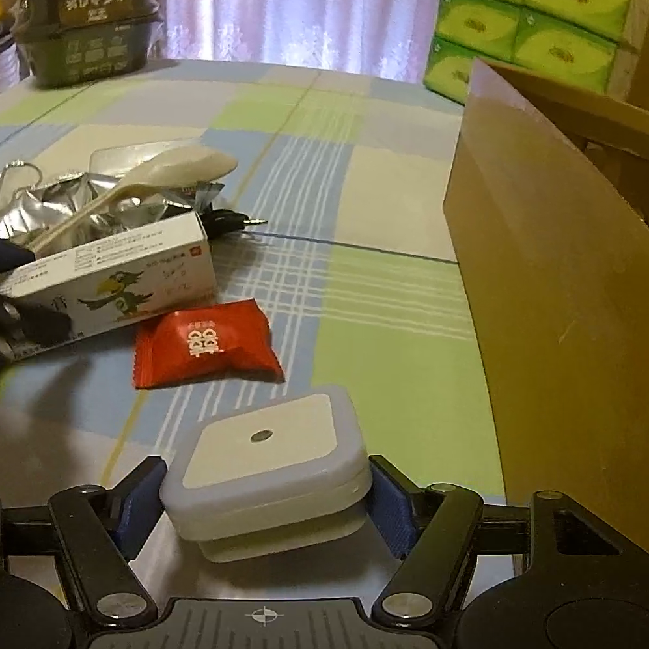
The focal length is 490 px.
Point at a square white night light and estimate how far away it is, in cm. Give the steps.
Pixel: (265, 463)
Edges: (167, 509), (365, 452)
Span in the image = sqrt((365 - 167)^2 + (509 - 452)^2) = 206 px
True span ≈ 4.9 cm
Depth = focal length * true span / span in the image = 490 * 4.9 / 206 = 11.7 cm
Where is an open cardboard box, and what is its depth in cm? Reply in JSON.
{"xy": [590, 340], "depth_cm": 13.3}
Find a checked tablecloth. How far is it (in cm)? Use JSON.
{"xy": [329, 112], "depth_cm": 49.3}
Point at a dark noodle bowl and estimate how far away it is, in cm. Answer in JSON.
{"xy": [90, 21], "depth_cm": 49.5}
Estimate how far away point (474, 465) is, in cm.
19.9
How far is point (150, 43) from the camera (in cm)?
58.8
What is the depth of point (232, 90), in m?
0.536
